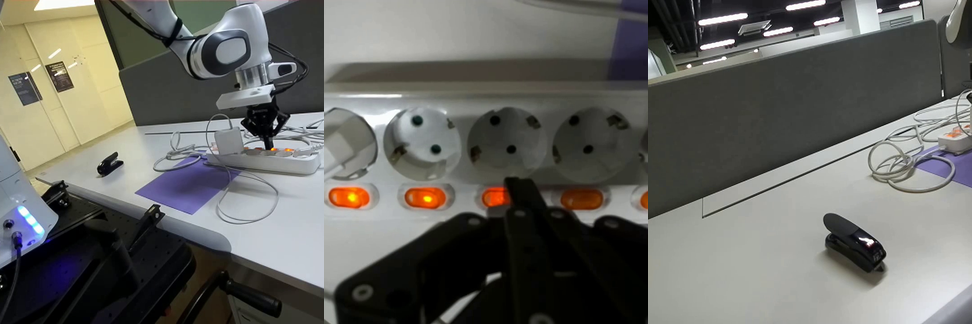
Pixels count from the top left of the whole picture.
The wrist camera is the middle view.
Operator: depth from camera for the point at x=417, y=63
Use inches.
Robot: 7.3 inches
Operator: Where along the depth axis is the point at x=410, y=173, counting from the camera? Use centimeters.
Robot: 17.4 centimeters
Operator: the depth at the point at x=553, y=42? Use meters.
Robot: 0.185 meters
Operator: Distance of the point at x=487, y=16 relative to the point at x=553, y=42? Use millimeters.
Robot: 39 millimeters
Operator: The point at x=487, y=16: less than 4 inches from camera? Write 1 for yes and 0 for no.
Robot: 0
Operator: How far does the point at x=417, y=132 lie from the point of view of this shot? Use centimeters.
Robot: 17.8 centimeters
